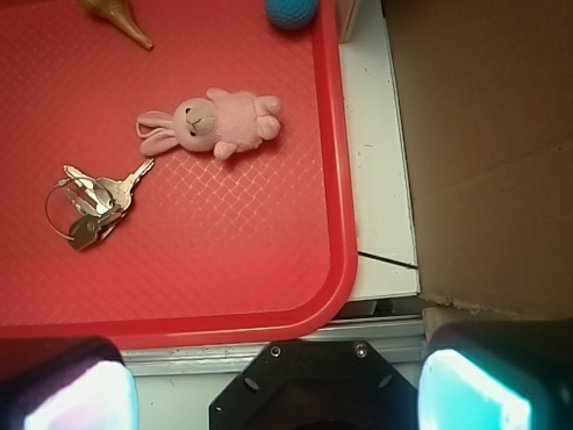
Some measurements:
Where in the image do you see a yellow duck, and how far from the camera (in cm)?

I can't tell, because I don't see any yellow duck.

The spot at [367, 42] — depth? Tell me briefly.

31.7 centimetres from the camera.

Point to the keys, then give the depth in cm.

[91, 201], 28.8 centimetres

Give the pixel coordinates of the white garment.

I don't see any white garment in this image.

